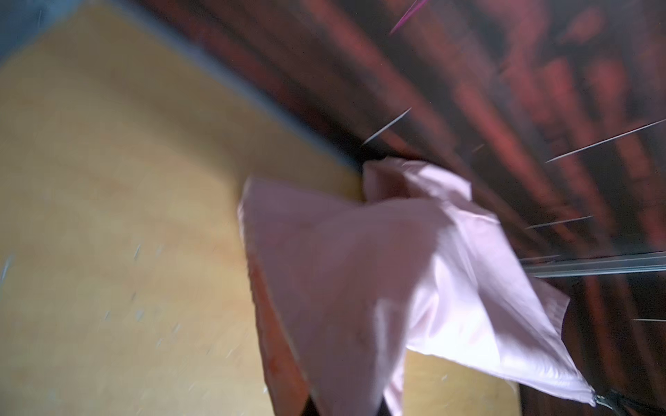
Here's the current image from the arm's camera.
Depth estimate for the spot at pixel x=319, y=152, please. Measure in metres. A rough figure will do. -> 0.44 m
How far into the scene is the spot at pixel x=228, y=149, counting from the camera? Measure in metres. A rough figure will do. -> 0.34 m
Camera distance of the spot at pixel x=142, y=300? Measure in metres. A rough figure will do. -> 0.25 m
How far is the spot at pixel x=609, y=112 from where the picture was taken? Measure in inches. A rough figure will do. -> 12 in
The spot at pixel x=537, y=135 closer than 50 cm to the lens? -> yes
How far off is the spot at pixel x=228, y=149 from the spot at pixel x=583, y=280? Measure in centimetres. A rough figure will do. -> 97 cm
